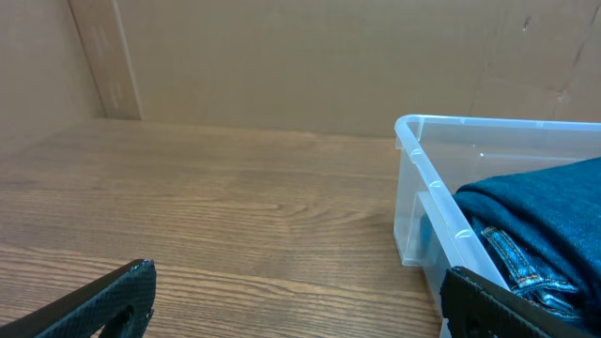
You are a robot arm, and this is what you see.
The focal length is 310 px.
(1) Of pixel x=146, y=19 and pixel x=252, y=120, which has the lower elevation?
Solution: Pixel x=252, y=120.
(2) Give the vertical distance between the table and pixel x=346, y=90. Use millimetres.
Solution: 88mm.
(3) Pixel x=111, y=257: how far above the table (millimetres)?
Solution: 0mm.
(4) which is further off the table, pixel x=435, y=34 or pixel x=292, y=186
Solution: Pixel x=435, y=34.
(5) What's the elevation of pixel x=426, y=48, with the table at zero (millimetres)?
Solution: 169mm.
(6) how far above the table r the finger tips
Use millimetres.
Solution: 171mm.
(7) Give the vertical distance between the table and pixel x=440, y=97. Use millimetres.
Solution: 84mm.
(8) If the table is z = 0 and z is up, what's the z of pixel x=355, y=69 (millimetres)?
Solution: 128mm.
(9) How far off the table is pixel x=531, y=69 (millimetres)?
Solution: 142mm.
